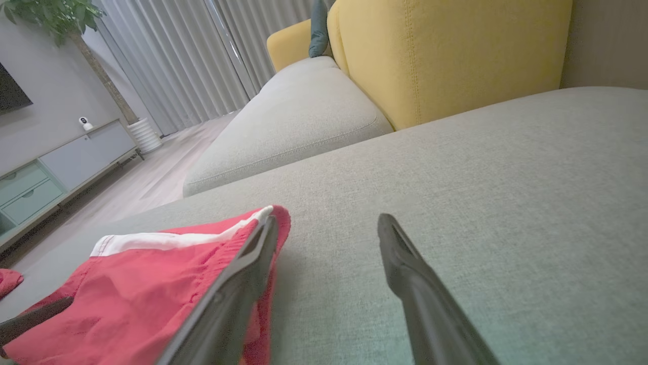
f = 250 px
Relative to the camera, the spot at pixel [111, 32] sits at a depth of 118 inches.
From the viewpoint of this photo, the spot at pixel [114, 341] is 7 inches away.
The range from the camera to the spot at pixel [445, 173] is 9 inches.
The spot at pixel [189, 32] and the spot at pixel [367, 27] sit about 137 inches from each other.
